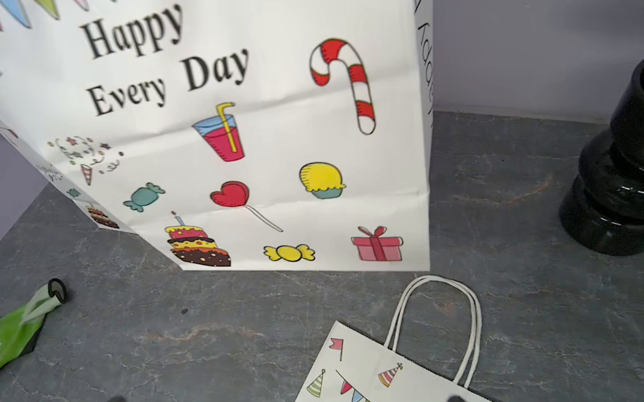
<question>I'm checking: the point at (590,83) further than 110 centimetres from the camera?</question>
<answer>no</answer>
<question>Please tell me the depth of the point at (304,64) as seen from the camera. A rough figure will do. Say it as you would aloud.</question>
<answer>eighteen centimetres</answer>
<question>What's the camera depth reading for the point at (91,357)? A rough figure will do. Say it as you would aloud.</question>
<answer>forty-five centimetres</answer>
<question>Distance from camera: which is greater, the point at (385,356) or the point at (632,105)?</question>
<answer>the point at (385,356)</answer>
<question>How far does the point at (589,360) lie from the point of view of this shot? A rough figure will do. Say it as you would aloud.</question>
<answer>thirty-seven centimetres</answer>
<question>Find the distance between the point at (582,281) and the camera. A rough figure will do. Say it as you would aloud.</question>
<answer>forty-two centimetres</answer>
